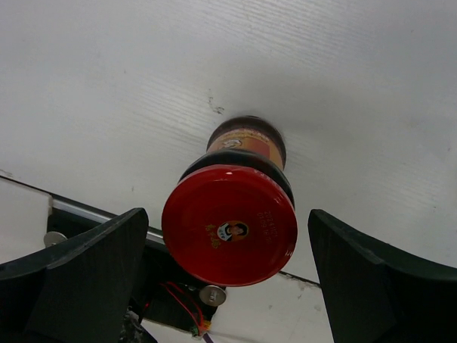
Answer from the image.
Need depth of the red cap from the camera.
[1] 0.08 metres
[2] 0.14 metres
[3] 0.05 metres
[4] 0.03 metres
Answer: 2
